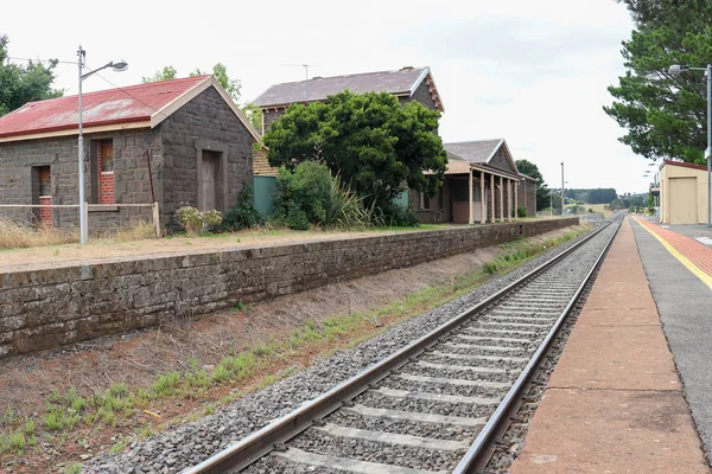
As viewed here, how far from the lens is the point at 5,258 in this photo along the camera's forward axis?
27.8 ft

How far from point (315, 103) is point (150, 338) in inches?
624

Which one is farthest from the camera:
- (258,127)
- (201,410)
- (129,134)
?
(258,127)

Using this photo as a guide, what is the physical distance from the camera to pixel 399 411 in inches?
214

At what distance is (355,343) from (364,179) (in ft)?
41.3

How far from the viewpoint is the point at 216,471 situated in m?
4.16

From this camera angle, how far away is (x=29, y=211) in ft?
55.7

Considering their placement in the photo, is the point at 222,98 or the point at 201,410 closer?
the point at 201,410

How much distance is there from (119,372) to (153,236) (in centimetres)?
761

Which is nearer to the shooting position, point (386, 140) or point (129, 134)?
point (129, 134)

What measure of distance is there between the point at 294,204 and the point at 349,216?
6.26 feet

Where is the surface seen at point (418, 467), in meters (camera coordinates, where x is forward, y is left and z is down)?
(4.28, -0.42, 1.54)

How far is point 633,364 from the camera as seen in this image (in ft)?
21.7

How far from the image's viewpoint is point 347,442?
475 centimetres

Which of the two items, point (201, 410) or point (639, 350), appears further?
point (639, 350)

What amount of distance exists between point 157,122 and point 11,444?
10792 millimetres

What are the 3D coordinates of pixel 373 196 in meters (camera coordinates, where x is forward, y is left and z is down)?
(22.28, -0.60, -1.42)

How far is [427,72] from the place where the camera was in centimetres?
3170

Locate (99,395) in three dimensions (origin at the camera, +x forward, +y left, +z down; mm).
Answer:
(5977, 2397, 1478)

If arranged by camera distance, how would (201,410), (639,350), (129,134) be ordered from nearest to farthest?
(201,410), (639,350), (129,134)

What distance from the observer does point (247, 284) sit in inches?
380

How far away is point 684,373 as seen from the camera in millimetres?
6102

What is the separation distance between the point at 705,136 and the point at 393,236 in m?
31.2
